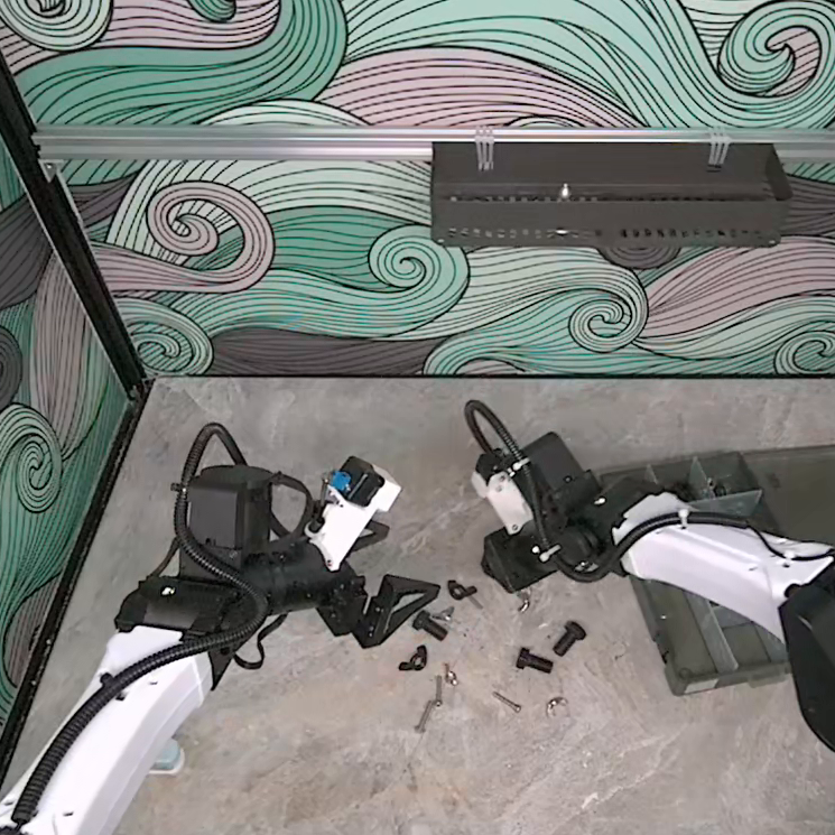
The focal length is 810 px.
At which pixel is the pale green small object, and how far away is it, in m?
(167, 762), 0.841 m
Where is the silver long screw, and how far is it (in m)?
(439, 680), 0.929 m
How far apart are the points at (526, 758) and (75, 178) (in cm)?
88.1
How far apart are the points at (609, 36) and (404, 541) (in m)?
0.64
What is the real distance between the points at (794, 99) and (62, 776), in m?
0.97
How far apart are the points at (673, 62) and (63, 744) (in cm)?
87.7
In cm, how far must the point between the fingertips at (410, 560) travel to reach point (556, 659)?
25.8
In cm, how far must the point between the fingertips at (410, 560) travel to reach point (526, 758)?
26.6
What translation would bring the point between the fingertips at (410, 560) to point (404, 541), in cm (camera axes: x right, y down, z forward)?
-3.3, 1.3, 26.5
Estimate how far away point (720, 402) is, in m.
1.21
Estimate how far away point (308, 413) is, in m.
1.20
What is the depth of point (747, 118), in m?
0.96
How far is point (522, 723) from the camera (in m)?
0.90
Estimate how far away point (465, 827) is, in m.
0.83
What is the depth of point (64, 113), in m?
0.95
